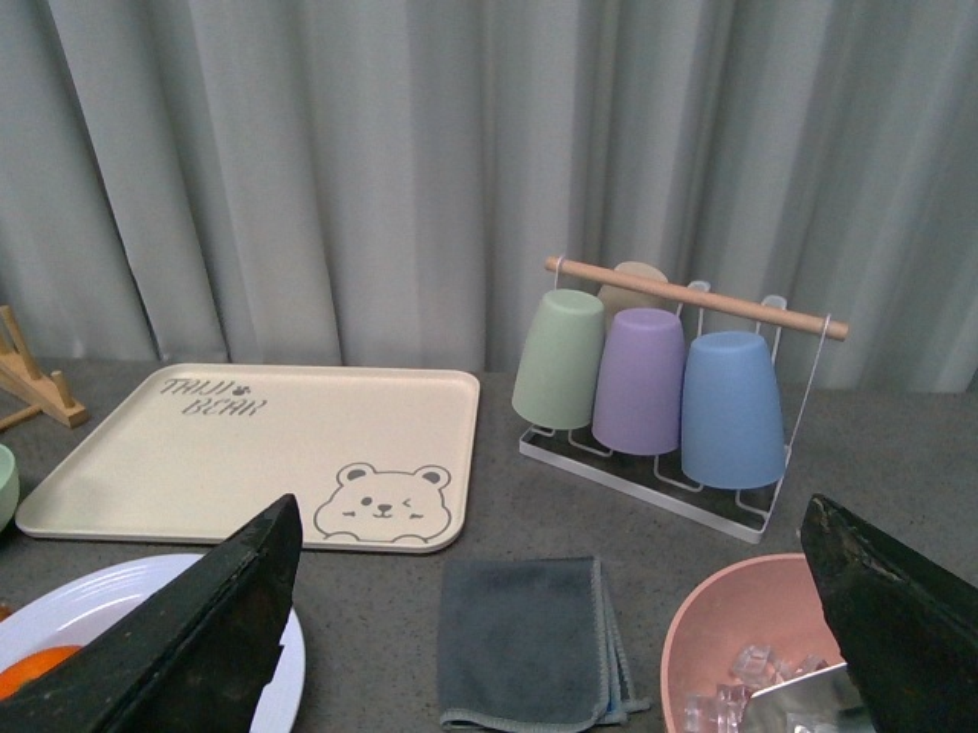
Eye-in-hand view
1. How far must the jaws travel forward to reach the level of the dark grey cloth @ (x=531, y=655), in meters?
0.178 m.
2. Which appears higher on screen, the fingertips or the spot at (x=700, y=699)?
The fingertips.
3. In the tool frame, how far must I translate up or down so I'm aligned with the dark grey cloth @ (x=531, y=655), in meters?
0.291 m down.
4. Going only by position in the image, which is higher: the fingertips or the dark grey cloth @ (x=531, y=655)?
The fingertips.
